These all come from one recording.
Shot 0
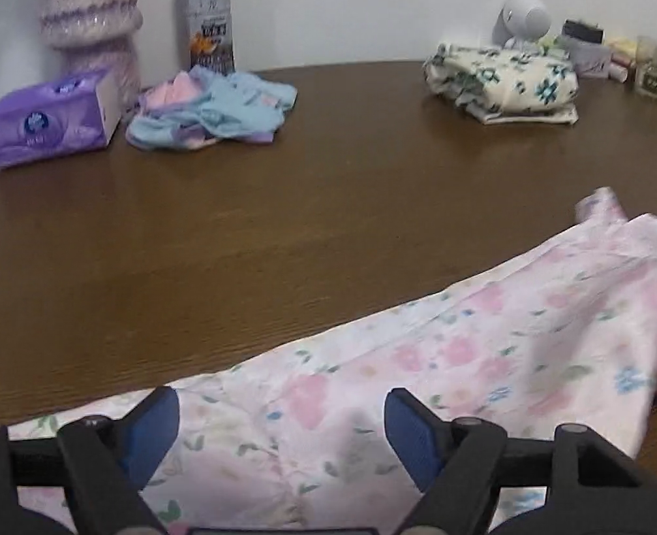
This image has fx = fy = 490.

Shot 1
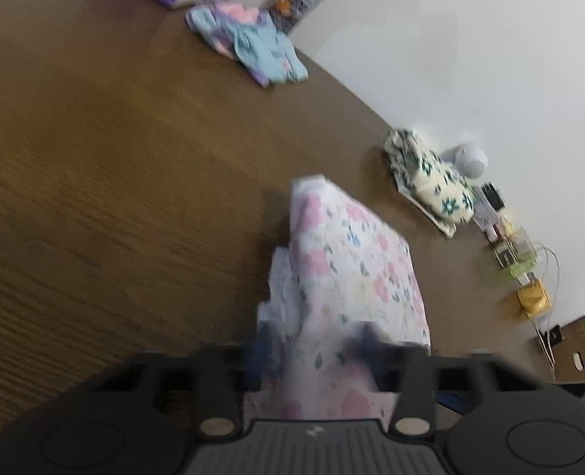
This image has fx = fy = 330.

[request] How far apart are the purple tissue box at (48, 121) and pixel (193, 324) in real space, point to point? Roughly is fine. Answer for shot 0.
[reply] approximately 302 mm
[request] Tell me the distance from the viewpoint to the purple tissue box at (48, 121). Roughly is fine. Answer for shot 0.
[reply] approximately 403 mm
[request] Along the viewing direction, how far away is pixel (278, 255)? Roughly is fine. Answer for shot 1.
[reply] approximately 202 mm
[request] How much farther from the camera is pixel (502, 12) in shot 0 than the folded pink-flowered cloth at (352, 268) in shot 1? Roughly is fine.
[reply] 552 mm
